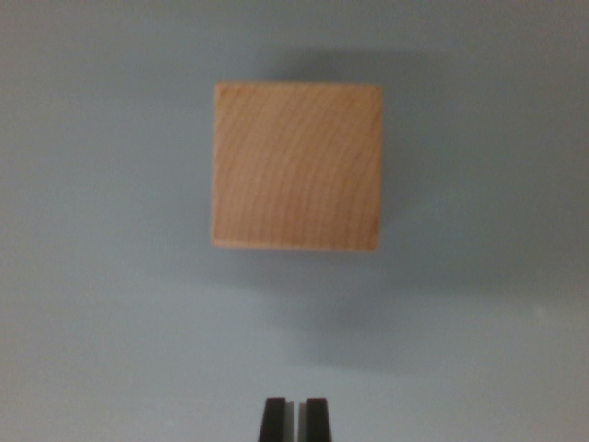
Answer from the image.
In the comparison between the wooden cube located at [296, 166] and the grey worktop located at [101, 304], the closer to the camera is the wooden cube.
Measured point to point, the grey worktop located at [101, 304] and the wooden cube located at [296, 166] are 8.9 cm apart.
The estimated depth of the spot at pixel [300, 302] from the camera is 19.0 cm.
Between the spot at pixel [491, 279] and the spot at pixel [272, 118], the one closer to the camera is the spot at pixel [272, 118].
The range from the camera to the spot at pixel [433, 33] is 18.8 cm.
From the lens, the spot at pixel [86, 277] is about 19.0 cm away.
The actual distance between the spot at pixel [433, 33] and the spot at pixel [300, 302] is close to 10.0 cm.
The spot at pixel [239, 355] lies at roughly 19.0 cm from the camera.
